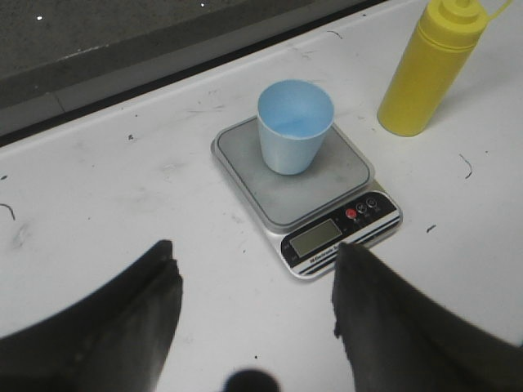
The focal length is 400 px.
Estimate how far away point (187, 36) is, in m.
0.500
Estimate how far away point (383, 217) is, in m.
0.436
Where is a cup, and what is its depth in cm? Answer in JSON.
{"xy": [295, 108], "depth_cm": 42.1}
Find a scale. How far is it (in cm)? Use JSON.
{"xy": [333, 203], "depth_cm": 42.8}
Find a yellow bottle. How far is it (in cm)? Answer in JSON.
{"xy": [449, 28], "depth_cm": 39.1}
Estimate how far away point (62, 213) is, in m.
0.442
